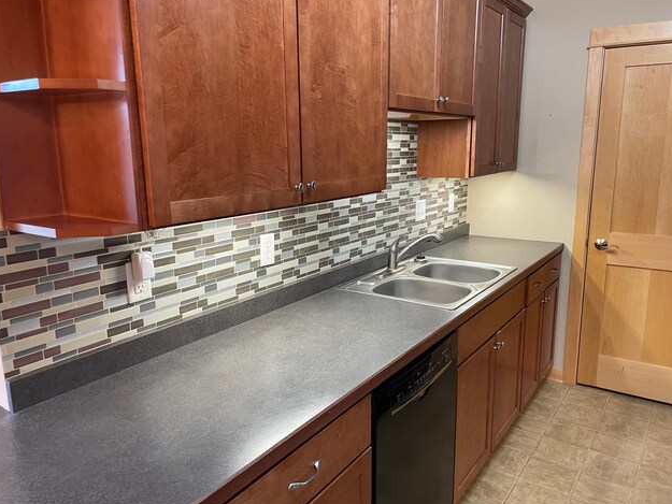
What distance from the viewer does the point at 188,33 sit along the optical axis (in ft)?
3.78

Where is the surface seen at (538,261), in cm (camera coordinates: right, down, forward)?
(105, 5, 269)

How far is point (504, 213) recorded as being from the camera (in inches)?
130

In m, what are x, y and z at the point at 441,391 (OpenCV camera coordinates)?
(0.37, 0.49, 1.80)

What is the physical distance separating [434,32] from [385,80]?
18.2 inches

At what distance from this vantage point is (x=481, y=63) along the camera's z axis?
2523 millimetres

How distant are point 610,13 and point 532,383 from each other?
6.73 ft

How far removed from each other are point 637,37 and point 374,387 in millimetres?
2457

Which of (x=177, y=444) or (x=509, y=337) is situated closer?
(x=177, y=444)

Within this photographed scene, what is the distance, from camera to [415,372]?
1.60 meters

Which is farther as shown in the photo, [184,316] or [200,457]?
[184,316]

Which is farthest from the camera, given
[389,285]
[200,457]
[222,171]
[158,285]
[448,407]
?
[389,285]

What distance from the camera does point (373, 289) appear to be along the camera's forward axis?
2.27 m

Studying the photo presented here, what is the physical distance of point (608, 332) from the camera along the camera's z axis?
3098 mm

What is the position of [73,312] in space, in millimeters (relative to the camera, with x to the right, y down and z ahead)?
(-674, 155, 1335)

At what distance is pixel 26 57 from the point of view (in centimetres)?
117

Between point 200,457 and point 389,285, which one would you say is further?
point 389,285

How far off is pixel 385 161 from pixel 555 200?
166 centimetres

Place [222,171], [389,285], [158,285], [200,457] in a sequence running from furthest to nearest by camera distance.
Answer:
[389,285]
[158,285]
[222,171]
[200,457]

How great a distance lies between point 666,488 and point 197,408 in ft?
7.15

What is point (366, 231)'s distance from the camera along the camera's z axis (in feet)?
8.12

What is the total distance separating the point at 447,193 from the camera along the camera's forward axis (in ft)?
10.5

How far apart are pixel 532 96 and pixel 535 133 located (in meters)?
0.22
